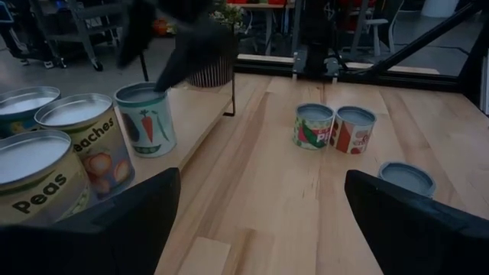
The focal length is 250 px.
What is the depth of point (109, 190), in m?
0.277
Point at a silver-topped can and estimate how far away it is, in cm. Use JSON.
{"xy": [80, 114], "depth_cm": 23.8}
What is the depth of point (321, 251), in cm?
27.3
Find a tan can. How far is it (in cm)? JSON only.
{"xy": [44, 182], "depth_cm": 17.4}
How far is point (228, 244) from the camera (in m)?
0.281
